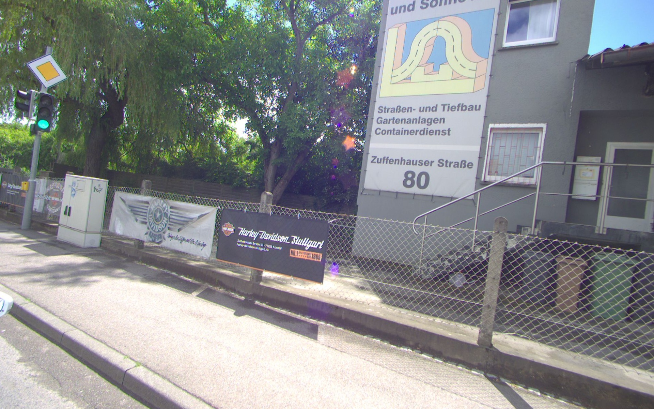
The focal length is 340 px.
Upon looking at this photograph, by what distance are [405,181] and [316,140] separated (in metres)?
7.66

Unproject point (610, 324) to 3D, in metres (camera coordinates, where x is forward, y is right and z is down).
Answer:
(5.28, 4.43, 1.68)

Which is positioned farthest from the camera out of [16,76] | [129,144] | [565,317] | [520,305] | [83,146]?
[129,144]

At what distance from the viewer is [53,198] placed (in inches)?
322

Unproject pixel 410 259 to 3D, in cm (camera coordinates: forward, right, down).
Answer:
(900, 220, 118)

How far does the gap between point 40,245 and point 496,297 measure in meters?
8.87

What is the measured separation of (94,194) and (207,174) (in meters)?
15.0

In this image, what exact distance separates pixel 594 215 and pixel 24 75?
2113 centimetres

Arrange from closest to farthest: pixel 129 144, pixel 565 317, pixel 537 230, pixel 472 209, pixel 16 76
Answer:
pixel 565 317 → pixel 537 230 → pixel 472 209 → pixel 16 76 → pixel 129 144

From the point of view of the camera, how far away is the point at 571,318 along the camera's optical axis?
536cm

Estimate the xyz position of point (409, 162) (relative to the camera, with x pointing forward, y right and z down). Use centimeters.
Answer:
(925, 223, -135)

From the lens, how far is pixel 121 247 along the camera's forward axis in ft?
21.5

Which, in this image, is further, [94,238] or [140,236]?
[94,238]

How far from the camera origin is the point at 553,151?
762 centimetres

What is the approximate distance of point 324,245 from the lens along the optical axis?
4345 millimetres

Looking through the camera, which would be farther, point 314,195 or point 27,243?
point 314,195

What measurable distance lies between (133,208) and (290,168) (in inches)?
402

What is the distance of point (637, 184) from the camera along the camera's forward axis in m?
8.39

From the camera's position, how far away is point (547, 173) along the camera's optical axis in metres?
7.65

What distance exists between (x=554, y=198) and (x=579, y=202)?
74 centimetres

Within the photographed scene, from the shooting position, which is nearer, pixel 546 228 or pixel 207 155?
pixel 546 228

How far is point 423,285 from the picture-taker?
671 centimetres

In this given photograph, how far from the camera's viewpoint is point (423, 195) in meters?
9.02
